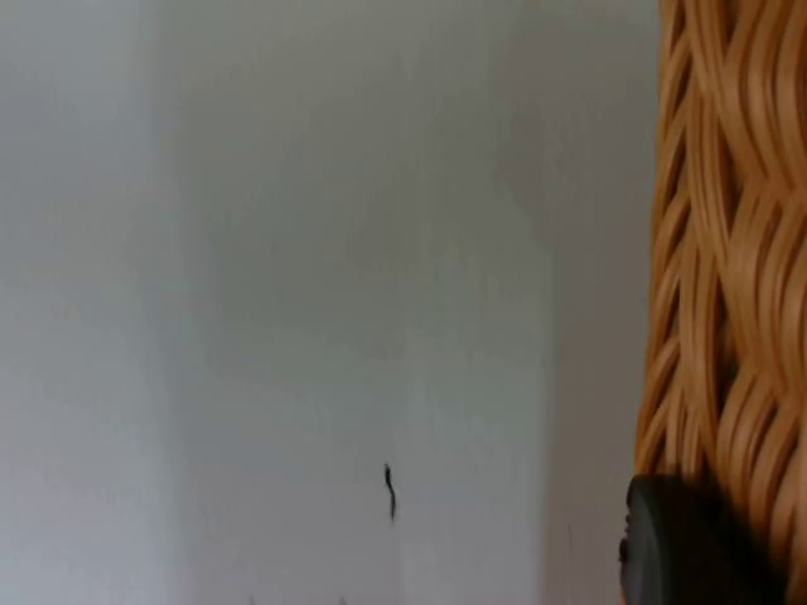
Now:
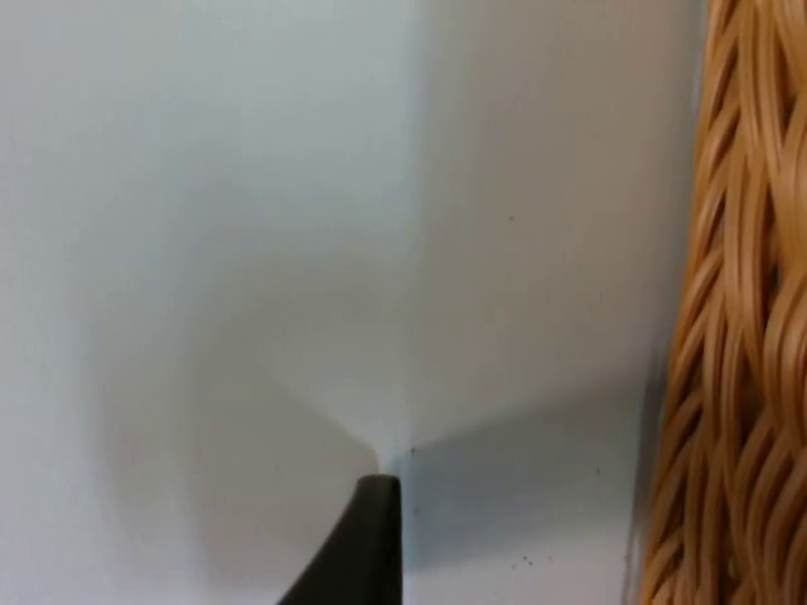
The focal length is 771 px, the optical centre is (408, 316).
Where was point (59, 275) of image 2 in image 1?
[1, 88]
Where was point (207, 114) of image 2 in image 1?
out of view
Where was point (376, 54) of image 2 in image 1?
out of view
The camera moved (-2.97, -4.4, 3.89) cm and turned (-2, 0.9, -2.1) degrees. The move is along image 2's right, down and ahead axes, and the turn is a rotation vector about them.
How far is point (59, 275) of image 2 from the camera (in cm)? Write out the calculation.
In image 1: (1, 88)
Lens distortion: small
Without the rotation = (1, 88) rotated by (2, -0.9, 2.1) degrees = (-10, 41)
Disparity in y = 41 - 275 = -234 px
Pixels from centre = 41 - 316 = -275 px
Depth = (focal length * move down - pixels from centre * move ahead) / disparity = (771 * (-4.4) - (-275) * 3.89) / (-234) = (-3392.4 - (-1069.75)) / (-234) = -2322.65 / (-234) = 9.9 cm
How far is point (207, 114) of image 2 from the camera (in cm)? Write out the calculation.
In image 1: out of view, so can't triangulate
Estimated depth ~ 10.3 cm
